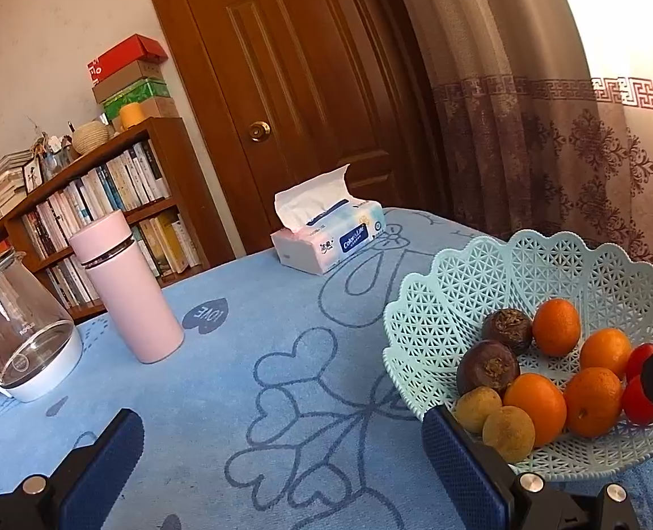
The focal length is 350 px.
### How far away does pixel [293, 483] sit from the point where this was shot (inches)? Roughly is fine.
7 in, roughly.

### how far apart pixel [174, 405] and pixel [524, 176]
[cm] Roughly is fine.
Approximately 85 cm.

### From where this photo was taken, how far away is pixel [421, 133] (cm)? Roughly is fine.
It's 115 cm away.

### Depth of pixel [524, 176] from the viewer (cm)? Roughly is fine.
Close to 74 cm.

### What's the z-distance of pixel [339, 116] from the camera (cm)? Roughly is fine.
I'd estimate 113 cm.

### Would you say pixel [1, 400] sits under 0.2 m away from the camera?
no

